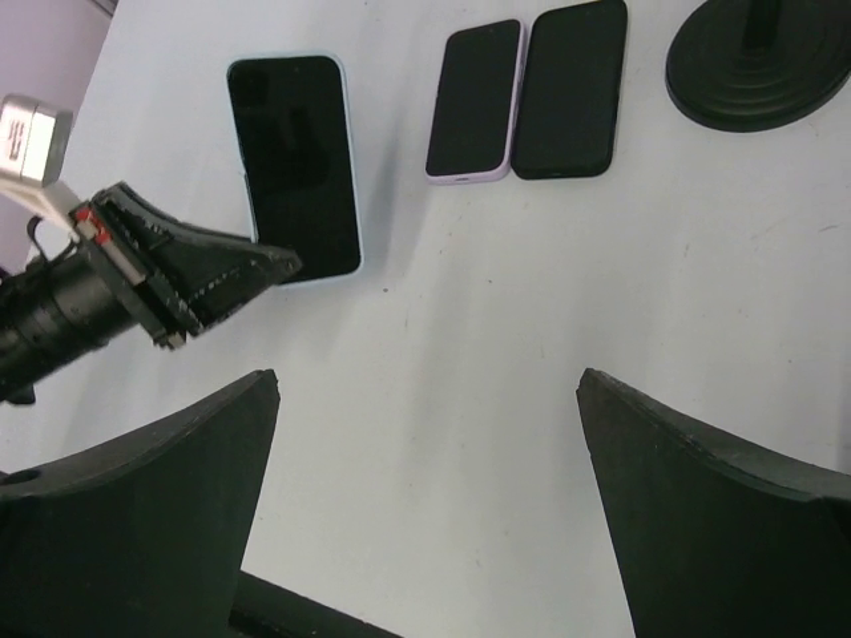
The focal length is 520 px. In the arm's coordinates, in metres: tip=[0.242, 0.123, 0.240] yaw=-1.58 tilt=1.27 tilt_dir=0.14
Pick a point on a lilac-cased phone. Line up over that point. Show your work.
Lilac-cased phone: pixel (476, 100)
Where the gripper would land: (578, 452)
Offset right in the picture ≈ -0.051 m
Offset up in the picture ≈ 0.287 m
Picture right, in the arm's axes = (cos(yaw), sin(yaw)) = (cos(-1.58), sin(-1.58)) = (-0.009, -1.000)
Picture up, in the arm's axes = (-sin(yaw), cos(yaw)) = (1.000, -0.009)
Move = offset right × picture right + offset up × picture up = -0.051 × (-0.009, -1.000) + 0.287 × (1.000, -0.009) = (0.287, 0.048) m
New position = tip + move = (0.242, 0.123) + (0.287, 0.048) = (0.529, 0.171) m
Length of the move = √(0.287² + 0.048²) = 0.291 m
Lined up to begin with (within 0.02 m)? 0.291 ≥ 0.02, so no
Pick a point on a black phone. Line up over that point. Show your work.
Black phone: pixel (569, 87)
Where the gripper would land: (578, 452)
Offset right in the picture ≈ 0.024 m
Offset up in the picture ≈ 0.272 m
Picture right, in the arm's axes = (cos(yaw), sin(yaw)) = (cos(-1.58), sin(-1.58)) = (-0.009, -1.000)
Picture up, in the arm's axes = (-sin(yaw), cos(yaw)) = (1.000, -0.009)
Move = offset right × picture right + offset up × picture up = 0.024 × (-0.009, -1.000) + 0.272 × (1.000, -0.009) = (0.272, -0.026) m
New position = tip + move = (0.242, 0.123) + (0.272, -0.026) = (0.514, 0.097) m
Length of the move = √(0.272² + (-0.026)²) = 0.273 m
Lined up to begin with (within 0.02 m)? 0.273 ≥ 0.02, so no
